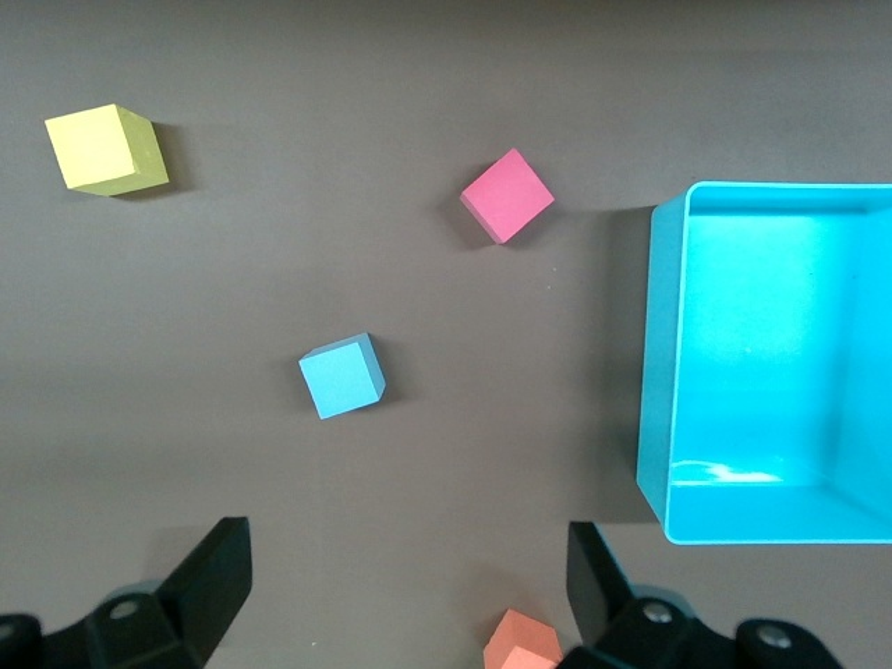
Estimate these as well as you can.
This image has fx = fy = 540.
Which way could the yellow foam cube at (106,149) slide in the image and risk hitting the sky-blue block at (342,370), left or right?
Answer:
right
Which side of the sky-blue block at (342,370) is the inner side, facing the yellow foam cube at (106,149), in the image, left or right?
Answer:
left
